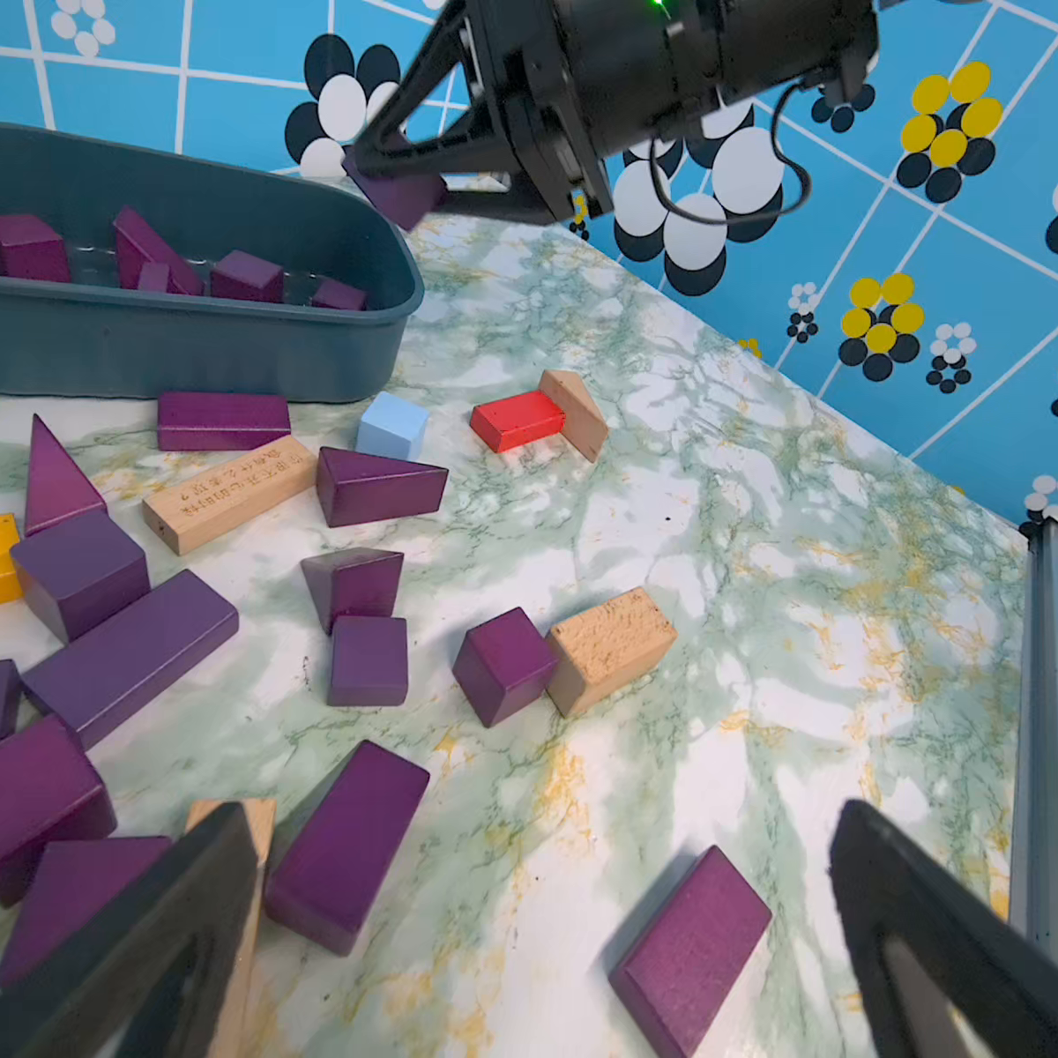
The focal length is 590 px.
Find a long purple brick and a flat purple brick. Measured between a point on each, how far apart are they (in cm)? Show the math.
Long purple brick: at (348, 842), depth ~ 18.8 cm
Flat purple brick: at (692, 942), depth ~ 20.3 cm
Difference in the image plane ~ 12.0 cm
Depth difference = 20.3 - 18.8 = 1.5 cm
Distance = sqrt(difference in the image plane**2 + depth difference**2) = sqrt(12.0**2 + 1.5**2) = 12.1 cm
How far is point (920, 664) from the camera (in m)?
0.38
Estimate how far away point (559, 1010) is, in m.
0.19
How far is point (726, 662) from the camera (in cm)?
32.1
